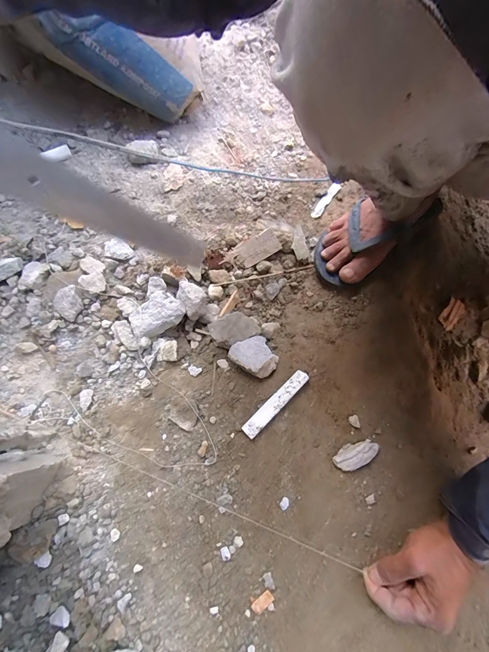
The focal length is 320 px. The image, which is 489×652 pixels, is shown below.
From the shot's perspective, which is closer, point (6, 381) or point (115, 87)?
point (6, 381)

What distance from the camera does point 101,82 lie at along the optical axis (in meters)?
0.549

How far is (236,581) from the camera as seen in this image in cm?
39.9

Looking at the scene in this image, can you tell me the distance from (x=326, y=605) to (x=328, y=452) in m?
0.174

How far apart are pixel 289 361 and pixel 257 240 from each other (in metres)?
0.205

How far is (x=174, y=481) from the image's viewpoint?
0.425m

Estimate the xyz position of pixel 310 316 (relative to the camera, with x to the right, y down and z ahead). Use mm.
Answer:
(101, -14, 498)

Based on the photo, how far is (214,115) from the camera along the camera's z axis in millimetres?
640

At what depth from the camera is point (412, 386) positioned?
0.457m

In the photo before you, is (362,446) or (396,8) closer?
(396,8)

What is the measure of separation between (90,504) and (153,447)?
10.2 centimetres

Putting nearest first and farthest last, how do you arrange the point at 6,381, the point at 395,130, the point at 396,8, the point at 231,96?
the point at 396,8
the point at 395,130
the point at 6,381
the point at 231,96

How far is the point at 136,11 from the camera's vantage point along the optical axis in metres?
0.238

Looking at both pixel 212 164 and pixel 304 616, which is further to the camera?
pixel 212 164

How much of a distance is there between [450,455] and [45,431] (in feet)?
1.820

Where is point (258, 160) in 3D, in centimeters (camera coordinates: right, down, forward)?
(2.6, -31.0, 60.6)

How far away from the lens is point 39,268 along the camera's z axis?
0.516 metres

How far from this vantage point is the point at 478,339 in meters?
0.520

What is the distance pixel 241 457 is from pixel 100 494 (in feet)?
0.630

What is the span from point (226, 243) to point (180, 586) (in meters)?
0.490

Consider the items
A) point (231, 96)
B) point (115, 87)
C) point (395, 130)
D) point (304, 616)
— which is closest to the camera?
point (395, 130)

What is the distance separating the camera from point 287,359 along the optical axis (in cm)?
47.8

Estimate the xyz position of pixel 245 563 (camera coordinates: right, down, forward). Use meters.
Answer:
(0.001, 0.296, 0.404)
